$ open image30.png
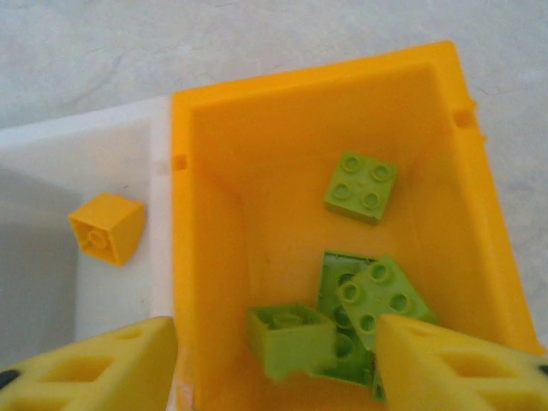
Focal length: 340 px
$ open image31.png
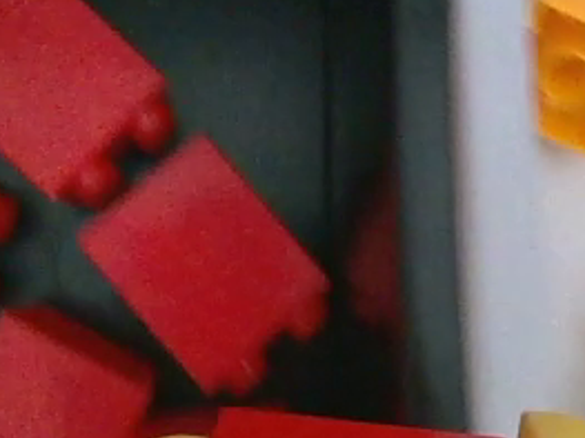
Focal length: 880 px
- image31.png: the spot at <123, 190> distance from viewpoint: 18.3 centimetres.
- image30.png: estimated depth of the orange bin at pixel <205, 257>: 14.1 centimetres.
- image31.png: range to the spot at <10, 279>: 19.6 centimetres.
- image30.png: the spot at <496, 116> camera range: 19.5 centimetres.
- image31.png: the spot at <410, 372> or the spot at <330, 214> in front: The spot at <410, 372>.
